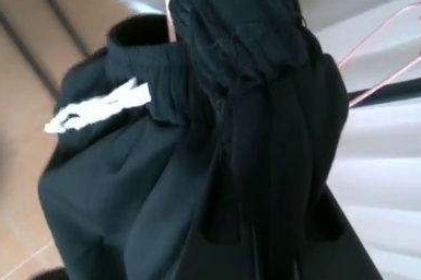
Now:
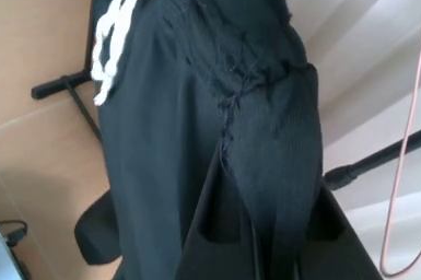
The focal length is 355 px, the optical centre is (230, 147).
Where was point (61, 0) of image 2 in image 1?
out of view
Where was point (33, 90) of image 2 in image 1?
out of view
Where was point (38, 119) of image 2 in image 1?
out of view
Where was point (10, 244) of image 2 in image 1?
out of view
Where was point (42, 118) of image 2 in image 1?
out of view
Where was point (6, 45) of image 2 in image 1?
out of view
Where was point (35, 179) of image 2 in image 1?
out of view
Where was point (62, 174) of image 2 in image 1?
out of view
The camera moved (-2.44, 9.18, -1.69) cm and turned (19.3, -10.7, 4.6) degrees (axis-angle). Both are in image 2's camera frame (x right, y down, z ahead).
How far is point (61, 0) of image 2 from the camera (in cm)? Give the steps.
Match in image 1: out of view, so can't triangulate
Depth: about 134.3 cm
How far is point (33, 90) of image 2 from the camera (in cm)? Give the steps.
Match in image 1: out of view, so can't triangulate
Depth: about 119.7 cm
